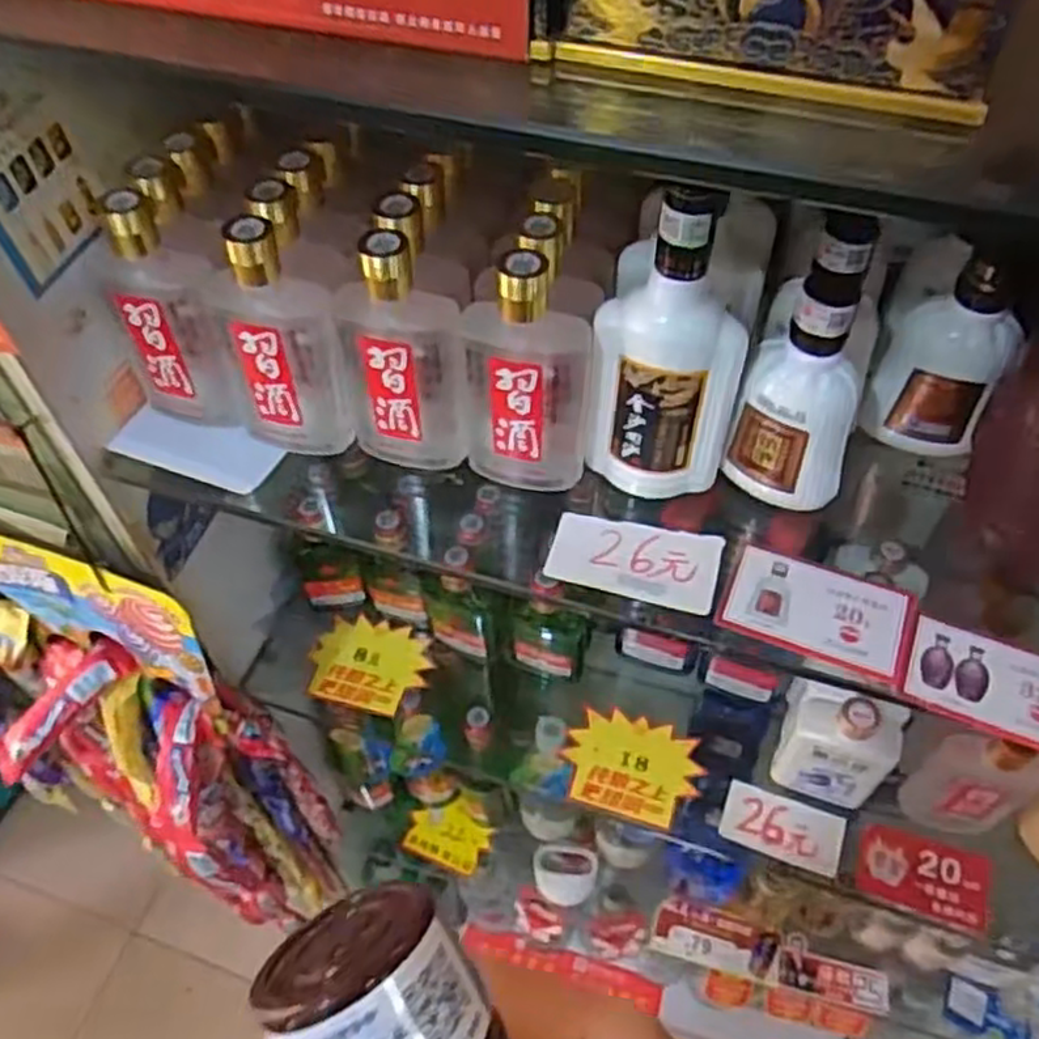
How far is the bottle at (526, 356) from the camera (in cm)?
45.0
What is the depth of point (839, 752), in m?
0.609
